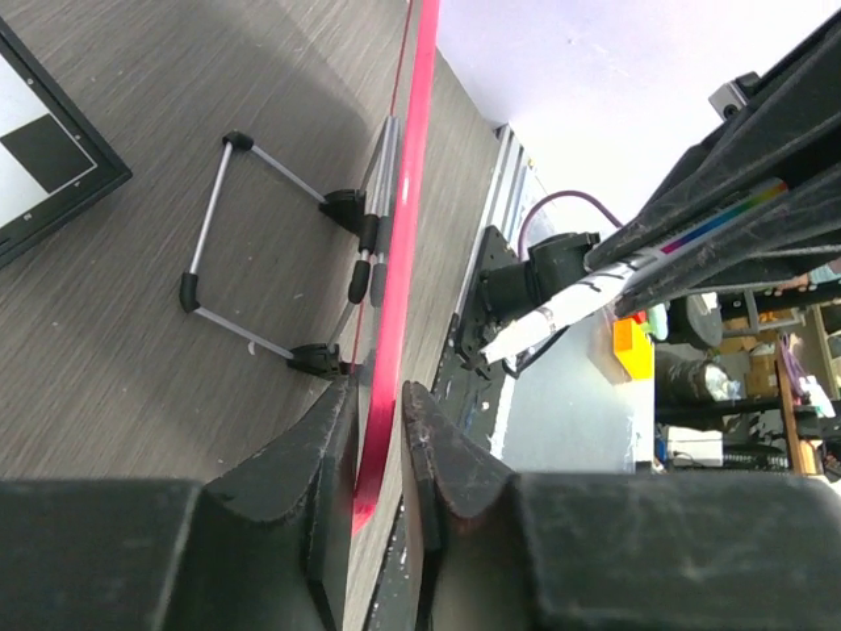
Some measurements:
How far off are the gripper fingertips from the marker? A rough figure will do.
8 cm
